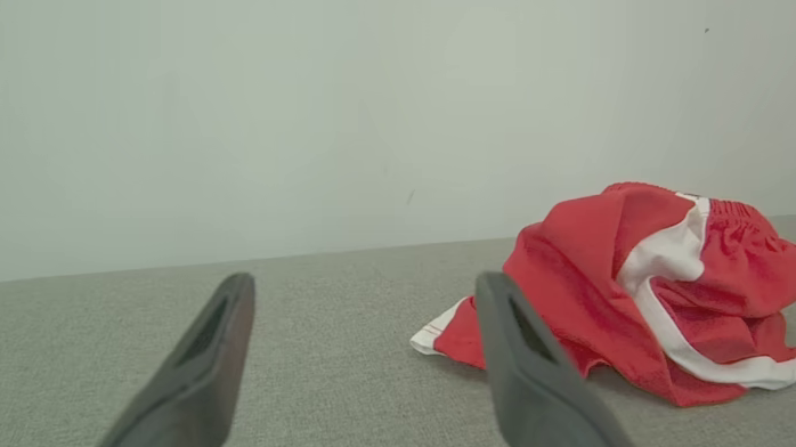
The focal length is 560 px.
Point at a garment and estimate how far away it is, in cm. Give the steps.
Pixel: (643, 297)
Endpoints: (506, 263), (783, 319)
Span in pixels = sqrt((783 - 506)^2 + (319 - 263)^2) = 283 px
Real span: about 15.6 cm
Depth = focal length * real span / span in pixels = 560 * 15.6 / 283 = 30.9 cm
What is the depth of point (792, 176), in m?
0.748
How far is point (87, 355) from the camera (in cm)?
34.9
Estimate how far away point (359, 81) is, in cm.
60.8
